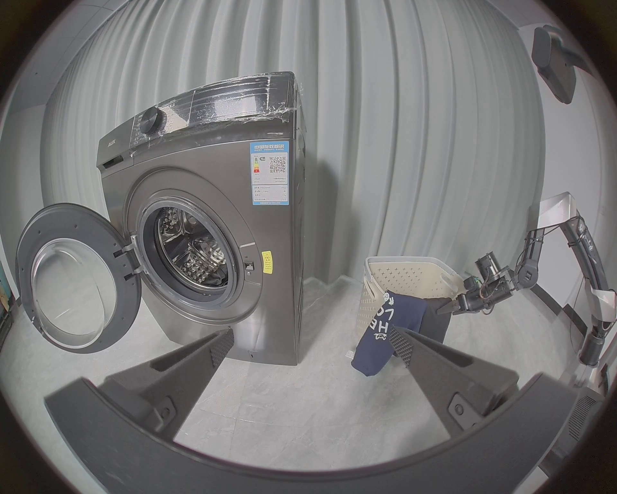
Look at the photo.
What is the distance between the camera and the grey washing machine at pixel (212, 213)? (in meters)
0.312 m

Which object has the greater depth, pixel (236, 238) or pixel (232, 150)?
Pixel (236, 238)

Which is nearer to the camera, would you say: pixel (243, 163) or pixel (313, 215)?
Pixel (243, 163)

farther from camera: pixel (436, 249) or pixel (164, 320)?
Pixel (436, 249)

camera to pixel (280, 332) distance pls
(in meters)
0.451 m

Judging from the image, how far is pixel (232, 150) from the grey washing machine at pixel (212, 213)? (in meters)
0.133 m

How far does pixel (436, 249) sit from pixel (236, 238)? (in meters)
1.209 m

